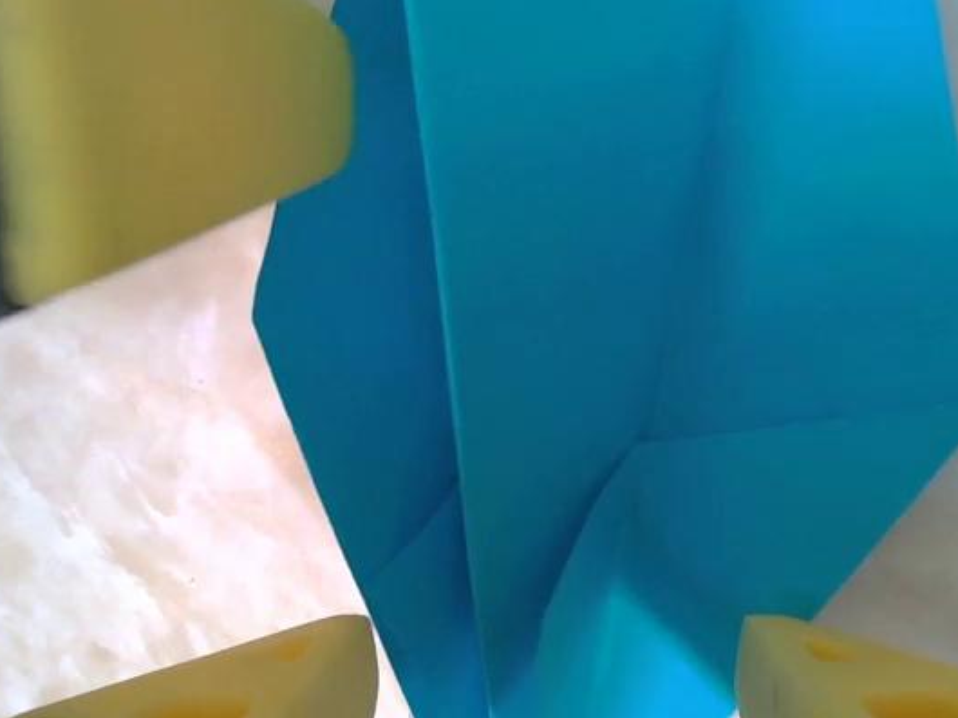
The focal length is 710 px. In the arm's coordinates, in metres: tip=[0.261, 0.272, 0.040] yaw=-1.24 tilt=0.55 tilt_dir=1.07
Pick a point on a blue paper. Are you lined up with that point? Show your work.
Blue paper: pixel (664, 467)
Where the gripper would land: (613, 589)
Gap right in the picture: about 0.007 m
Gap up in the picture: about 0.020 m
Picture right, in the arm's axes = (cos(yaw), sin(yaw)) = (cos(-1.24), sin(-1.24)) = (0.325, -0.946)
Picture up, in the arm's axes = (-sin(yaw), cos(yaw)) = (0.946, 0.325)
Move = gap right * picture right + gap up * picture up = 0.007 * (0.325, -0.946) + 0.020 * (0.946, 0.325) = (0.021, 0.000) m
Target = tip + move = (0.261, 0.272) + (0.021, 0.000) = (0.282, 0.272) m
Distance to move = sqrt(0.021^2 + 0.000^2) = 0.021 m
Lined up (within 0.02 m)? 0.021 >= 0.02, so no
